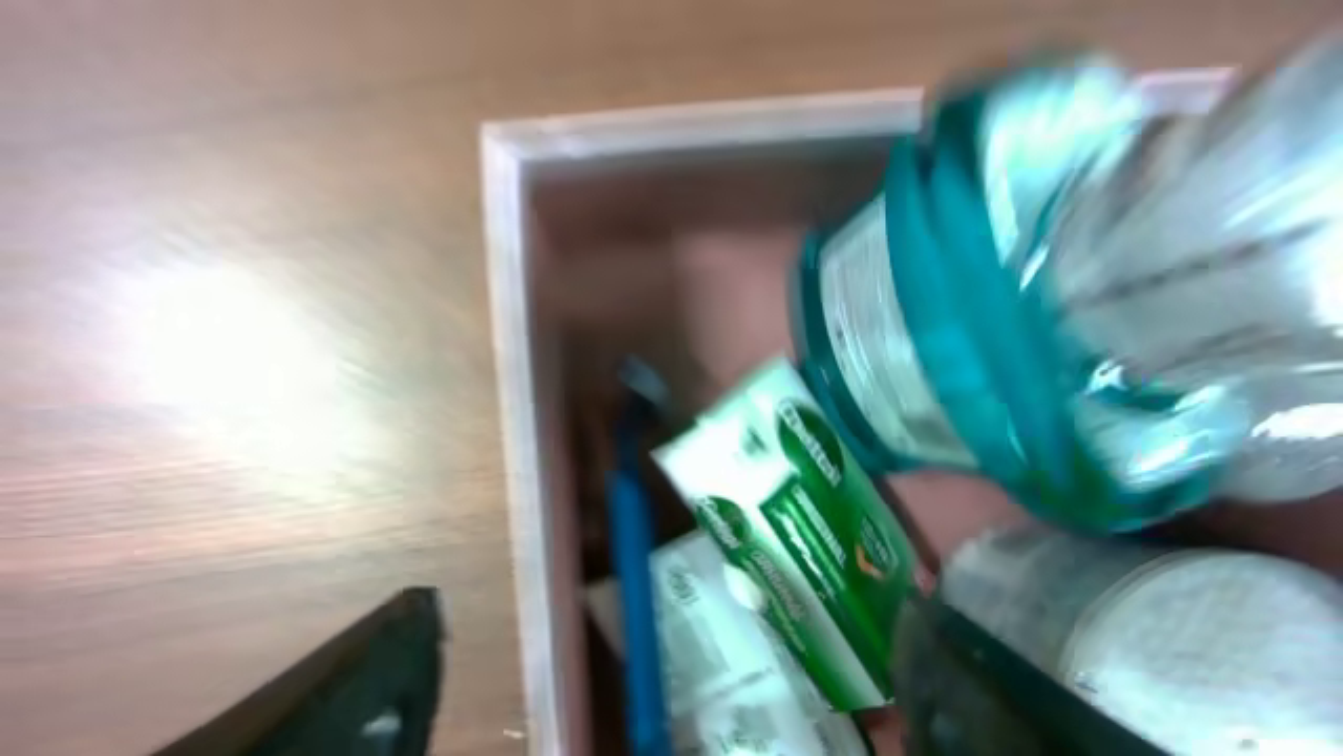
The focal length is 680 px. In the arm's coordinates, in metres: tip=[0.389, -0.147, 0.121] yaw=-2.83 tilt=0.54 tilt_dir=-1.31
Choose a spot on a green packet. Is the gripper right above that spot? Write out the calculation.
Green packet: pixel (766, 475)
Where the gripper would land: (657, 518)
Gap right in the picture ~ 0.028 m
Gap up in the picture ~ 0.015 m
Picture right, in the arm's axes = (cos(yaw), sin(yaw)) = (cos(-2.83), sin(-2.83)) = (-0.952, -0.307)
Picture up, in the arm's axes = (-sin(yaw), cos(yaw)) = (0.307, -0.952)
Move = gap right * picture right + gap up * picture up = 0.028 * (-0.952, -0.307) + 0.015 * (0.307, -0.952) = (-0.022, -0.023) m
Goal = tip + move = (0.389, -0.147) + (-0.022, -0.023) = (0.367, -0.170) m
Distance to move = sqrt((-0.022)**2 + (-0.023)**2) = 0.032 m
Lined up (within 0.02 m)? 0.032 >= 0.02, so no
